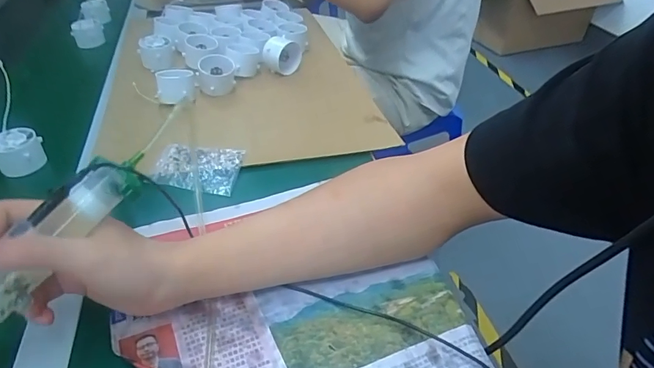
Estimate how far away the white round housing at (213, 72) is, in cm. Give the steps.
Edge pixels: (216, 53), (216, 96)
True size ≈ 6.2 cm
Size in pixels = 96 - 53 = 43 px
Focal length ≈ 440 px
Distance from the camera = focal length × true size / size in pixels = 440 × 6.2 / 43 = 63.4 cm
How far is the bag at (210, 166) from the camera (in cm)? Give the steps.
Edge pixels: (158, 159), (238, 174)
True size ≈ 9.2 cm
Size in pixels = √((238 - 158)² + (174 - 159)²) = 81 px
Distance from the camera = focal length × true size / size in pixels = 440 × 9.2 / 81 = 50.0 cm
